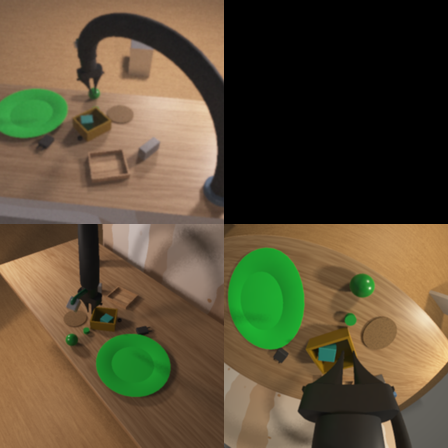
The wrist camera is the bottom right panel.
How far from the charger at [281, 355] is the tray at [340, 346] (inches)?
6.7 inches
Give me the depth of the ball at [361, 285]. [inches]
5.9 inches
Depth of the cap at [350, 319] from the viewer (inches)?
8.4 inches
